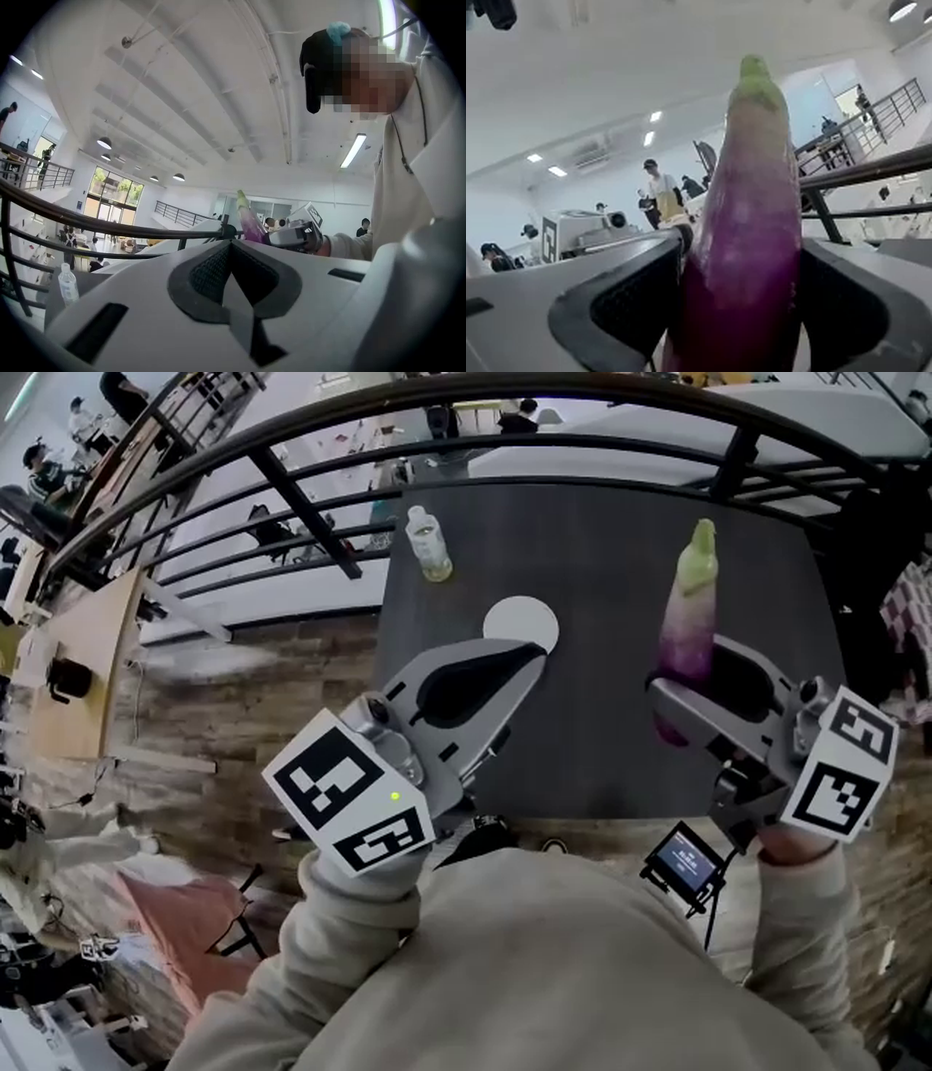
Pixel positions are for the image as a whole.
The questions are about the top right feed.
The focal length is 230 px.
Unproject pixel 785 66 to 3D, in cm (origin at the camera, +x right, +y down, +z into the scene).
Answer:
(129.2, -179.7, 302.5)

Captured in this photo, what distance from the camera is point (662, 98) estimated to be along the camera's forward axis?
2.439 meters

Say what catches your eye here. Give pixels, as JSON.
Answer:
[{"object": "eggplant", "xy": [744, 267]}]

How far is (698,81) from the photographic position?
256.8 centimetres

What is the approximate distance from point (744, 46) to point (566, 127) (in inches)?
97.14

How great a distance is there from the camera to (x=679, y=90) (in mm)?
2499

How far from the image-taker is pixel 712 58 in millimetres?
2643

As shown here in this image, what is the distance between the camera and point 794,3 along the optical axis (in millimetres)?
3191

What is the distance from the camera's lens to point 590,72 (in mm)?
2242

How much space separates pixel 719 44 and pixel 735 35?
0.337 metres

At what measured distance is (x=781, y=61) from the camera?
297.3 centimetres

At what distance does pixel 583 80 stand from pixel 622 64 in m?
0.465

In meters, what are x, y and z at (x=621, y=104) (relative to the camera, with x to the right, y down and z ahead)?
(-0.830, -0.818, 2.310)

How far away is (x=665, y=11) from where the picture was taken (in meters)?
2.509

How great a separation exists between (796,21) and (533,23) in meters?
3.970
